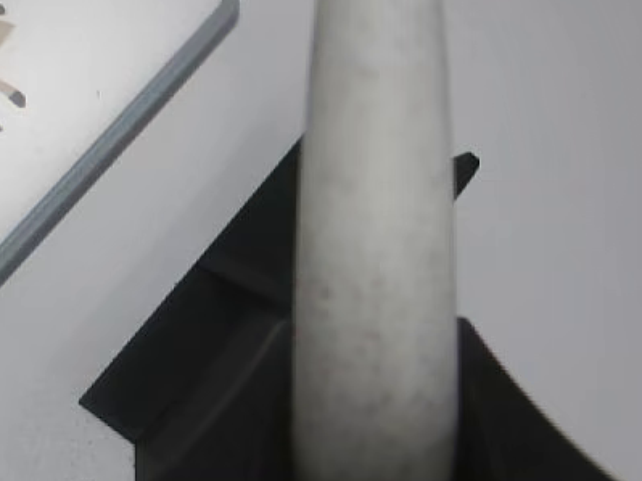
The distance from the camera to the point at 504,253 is 401 millimetres.
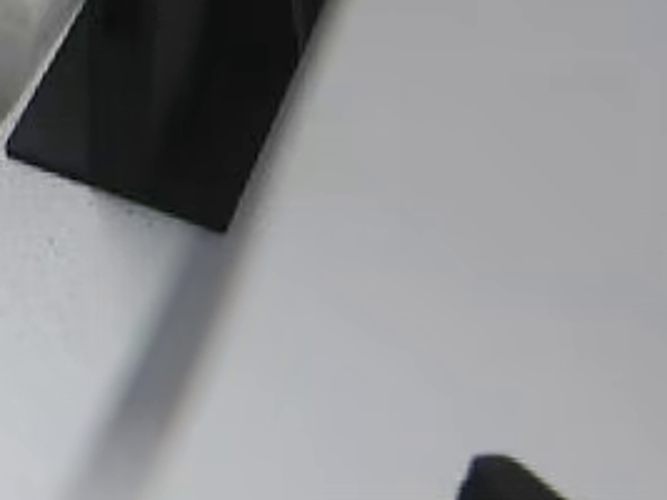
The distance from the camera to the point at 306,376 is 371 millimetres.
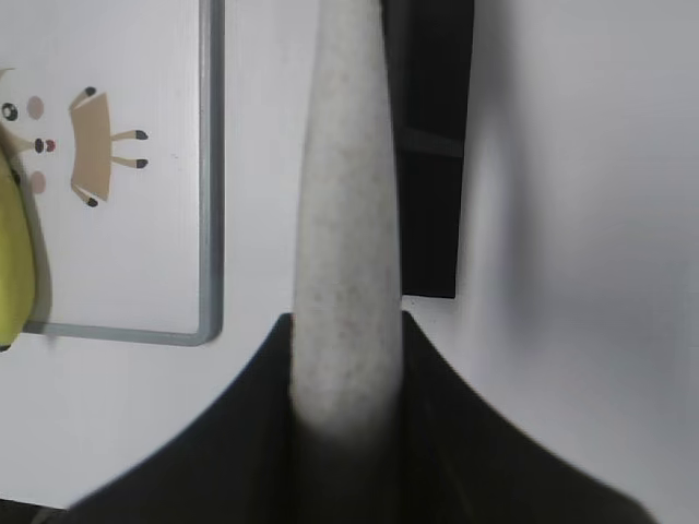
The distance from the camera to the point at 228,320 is 320 millimetres.
